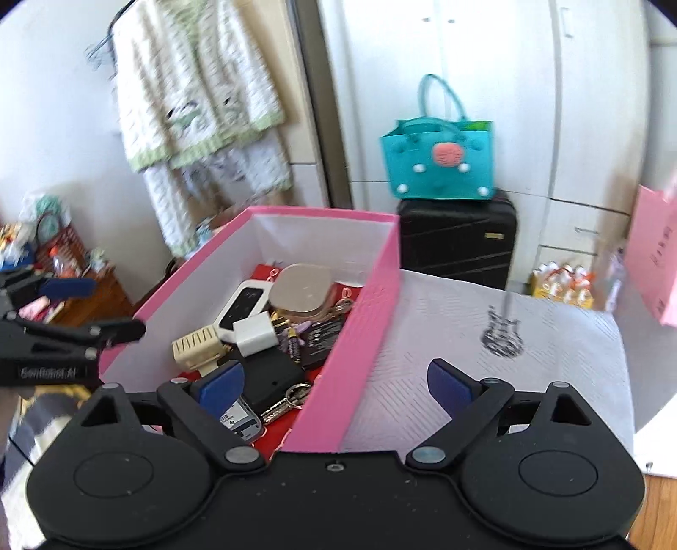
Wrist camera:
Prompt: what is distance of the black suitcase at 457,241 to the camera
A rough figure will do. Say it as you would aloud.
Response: Thirty-three inches.

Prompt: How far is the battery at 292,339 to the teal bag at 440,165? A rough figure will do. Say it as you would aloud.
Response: Twenty-six inches.

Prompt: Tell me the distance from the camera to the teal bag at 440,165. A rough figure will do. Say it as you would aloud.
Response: Twenty-nine inches.

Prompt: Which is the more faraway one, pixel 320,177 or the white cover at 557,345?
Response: Pixel 320,177.

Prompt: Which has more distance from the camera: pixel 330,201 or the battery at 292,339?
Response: Pixel 330,201.

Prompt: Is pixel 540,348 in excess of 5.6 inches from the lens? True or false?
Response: True.

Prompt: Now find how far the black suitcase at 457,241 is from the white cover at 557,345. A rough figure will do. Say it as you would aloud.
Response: Twenty-three inches.

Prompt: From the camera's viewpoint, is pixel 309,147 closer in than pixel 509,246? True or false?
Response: False.

